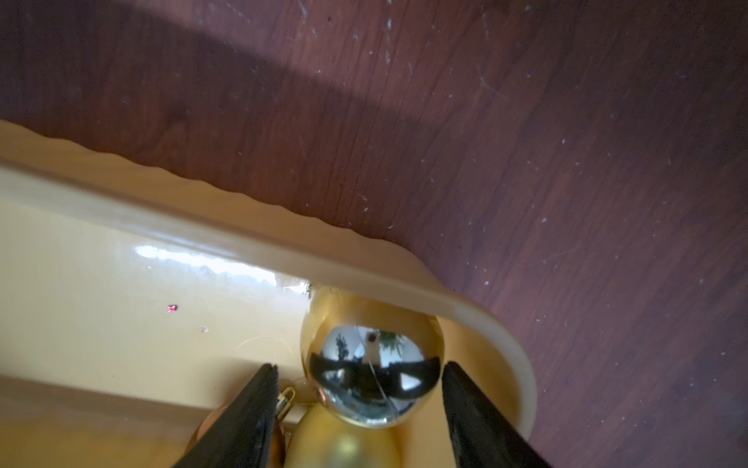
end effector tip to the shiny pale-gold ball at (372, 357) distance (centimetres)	1.9
